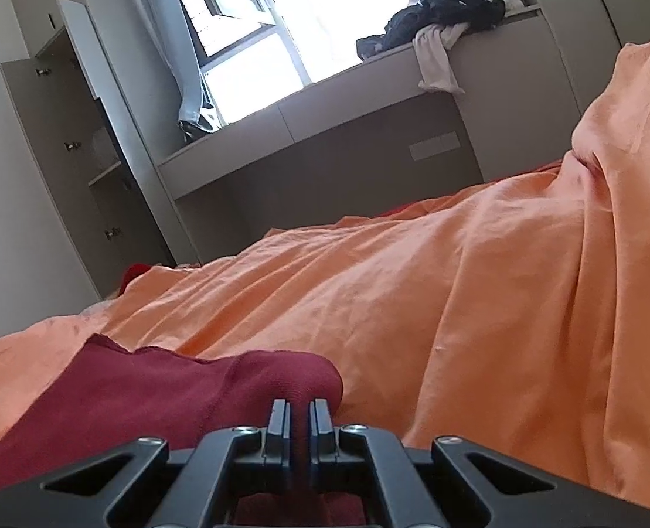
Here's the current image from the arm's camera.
From the open cabinet at pixel (77, 163), how far is pixel (352, 155)? Answer: 159 cm
Pixel (534, 271) and the open cabinet at pixel (77, 163): which is further from the camera? Answer: the open cabinet at pixel (77, 163)
Which sits further from the lens, pixel (66, 155) or pixel (416, 370)? Answer: pixel (66, 155)
For my depth test, please say which of pixel (352, 155) and pixel (72, 22) is the farther object. Answer: pixel (352, 155)
What distance is pixel (74, 250) from the camera at? Answer: 208 cm
